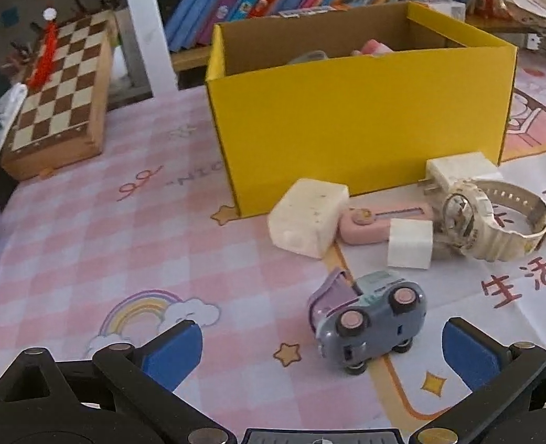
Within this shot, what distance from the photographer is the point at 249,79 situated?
0.786ft

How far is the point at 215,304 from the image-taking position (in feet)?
0.825

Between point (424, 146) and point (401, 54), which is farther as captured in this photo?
point (424, 146)

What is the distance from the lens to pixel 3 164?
1.381 feet

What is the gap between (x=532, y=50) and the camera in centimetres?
57.2

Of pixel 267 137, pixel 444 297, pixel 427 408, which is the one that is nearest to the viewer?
pixel 427 408

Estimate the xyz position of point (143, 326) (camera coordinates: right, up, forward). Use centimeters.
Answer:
(-8.7, -6.9, 24.6)

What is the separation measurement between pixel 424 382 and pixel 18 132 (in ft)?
1.744

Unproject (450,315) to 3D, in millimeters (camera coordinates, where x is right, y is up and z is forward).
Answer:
(105, -56, 213)

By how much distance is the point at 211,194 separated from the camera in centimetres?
34.7

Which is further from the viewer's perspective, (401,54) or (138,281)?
(138,281)

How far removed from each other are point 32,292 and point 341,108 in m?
0.291

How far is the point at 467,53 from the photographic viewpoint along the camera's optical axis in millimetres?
238

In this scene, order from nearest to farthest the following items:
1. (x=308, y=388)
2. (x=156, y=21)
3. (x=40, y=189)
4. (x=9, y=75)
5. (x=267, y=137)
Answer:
1. (x=308, y=388)
2. (x=267, y=137)
3. (x=40, y=189)
4. (x=156, y=21)
5. (x=9, y=75)

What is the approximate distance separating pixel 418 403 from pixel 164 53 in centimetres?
55.6

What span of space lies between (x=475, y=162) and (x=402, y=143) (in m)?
0.064

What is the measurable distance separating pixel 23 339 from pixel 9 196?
0.262 m

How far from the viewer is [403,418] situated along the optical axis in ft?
0.564

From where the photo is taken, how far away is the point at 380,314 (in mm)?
180

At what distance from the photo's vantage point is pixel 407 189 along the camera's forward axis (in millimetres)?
305

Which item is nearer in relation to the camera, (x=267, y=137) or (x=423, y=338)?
(x=423, y=338)

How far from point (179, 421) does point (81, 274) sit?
271 mm

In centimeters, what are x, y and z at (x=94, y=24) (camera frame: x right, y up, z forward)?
(-28.8, 30.3, 51.1)
